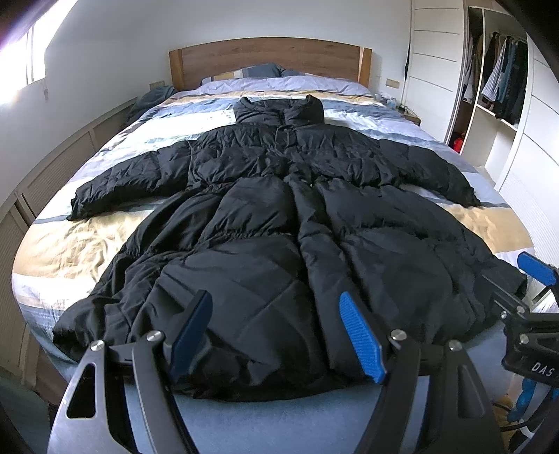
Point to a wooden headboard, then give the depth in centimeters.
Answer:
[269,56], 135.9 centimeters

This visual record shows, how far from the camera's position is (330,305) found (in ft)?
0.570

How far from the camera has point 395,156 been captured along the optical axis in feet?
1.546

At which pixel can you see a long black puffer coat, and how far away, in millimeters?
(266, 224), 267 millimeters

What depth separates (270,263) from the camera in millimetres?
205

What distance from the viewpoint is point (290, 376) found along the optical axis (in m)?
0.124

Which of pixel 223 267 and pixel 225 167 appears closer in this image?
pixel 223 267

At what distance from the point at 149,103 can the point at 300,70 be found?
1326 mm

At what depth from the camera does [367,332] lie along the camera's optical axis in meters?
0.075

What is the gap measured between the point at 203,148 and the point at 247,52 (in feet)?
5.266

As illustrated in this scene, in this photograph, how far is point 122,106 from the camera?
4.142ft

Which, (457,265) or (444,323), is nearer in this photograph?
(444,323)

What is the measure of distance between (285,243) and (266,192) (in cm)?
9.9

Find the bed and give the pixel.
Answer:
(87, 244)

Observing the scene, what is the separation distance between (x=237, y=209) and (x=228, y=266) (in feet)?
0.315

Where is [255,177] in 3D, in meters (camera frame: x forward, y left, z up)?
(0.330, 0.035, 0.092)

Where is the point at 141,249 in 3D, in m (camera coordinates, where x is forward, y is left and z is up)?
(0.253, 0.188, -0.019)

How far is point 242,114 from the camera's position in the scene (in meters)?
0.608

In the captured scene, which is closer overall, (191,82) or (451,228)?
(451,228)

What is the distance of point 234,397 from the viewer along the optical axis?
13.9 centimetres
